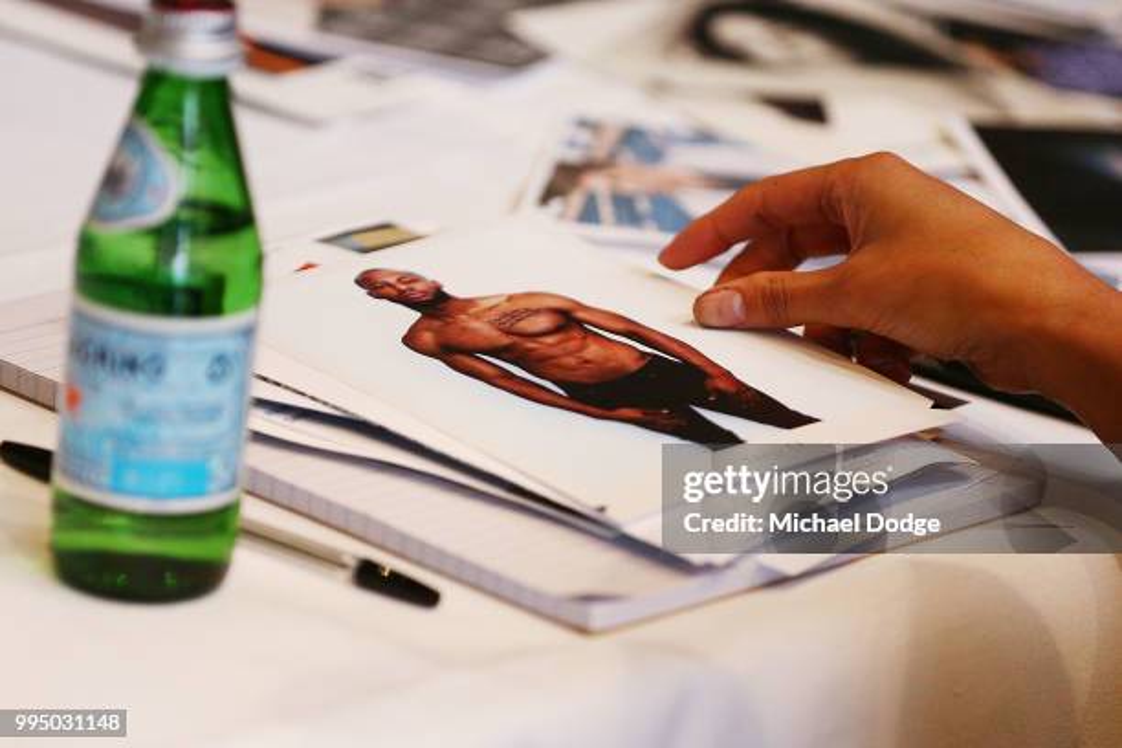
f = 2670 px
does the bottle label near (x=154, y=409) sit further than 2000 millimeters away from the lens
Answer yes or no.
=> No.
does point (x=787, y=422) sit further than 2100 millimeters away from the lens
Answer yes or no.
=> No.
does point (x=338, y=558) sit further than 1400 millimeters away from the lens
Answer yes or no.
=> No.
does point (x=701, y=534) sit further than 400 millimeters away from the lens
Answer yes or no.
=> Yes.
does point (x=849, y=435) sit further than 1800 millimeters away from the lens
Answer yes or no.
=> No.
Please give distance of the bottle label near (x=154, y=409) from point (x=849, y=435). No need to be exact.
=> 25 centimeters.
